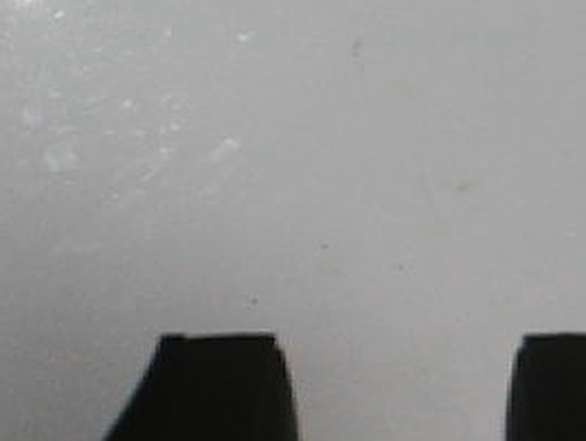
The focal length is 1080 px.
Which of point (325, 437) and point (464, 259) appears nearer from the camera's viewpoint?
point (325, 437)

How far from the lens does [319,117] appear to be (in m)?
0.364

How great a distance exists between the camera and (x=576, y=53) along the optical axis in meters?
0.378

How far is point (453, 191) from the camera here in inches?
14.06

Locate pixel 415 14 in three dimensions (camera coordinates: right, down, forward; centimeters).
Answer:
(4.4, -7.4, 38.0)

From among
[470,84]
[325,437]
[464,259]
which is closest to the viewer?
[325,437]

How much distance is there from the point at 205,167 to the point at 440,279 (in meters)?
0.084

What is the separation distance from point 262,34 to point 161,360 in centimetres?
27.9

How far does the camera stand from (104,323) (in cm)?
33.6

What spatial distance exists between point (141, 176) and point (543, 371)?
10.25 inches

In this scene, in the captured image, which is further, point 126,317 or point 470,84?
point 470,84

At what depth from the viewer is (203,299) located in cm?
34.0

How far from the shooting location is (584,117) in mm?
370

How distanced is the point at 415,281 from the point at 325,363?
0.039 metres

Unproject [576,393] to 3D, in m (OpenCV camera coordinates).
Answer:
(0.026, 0.016, 0.101)

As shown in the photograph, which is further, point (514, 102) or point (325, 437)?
point (514, 102)

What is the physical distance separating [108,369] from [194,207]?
0.056m

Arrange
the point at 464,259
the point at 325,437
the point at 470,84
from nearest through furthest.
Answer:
the point at 325,437
the point at 464,259
the point at 470,84

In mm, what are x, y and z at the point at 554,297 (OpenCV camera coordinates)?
(84, 25, 346)

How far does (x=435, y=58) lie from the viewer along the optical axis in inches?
14.75

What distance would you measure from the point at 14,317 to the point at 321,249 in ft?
0.311

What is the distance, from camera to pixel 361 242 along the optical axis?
0.349 metres

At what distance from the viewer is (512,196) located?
358 mm
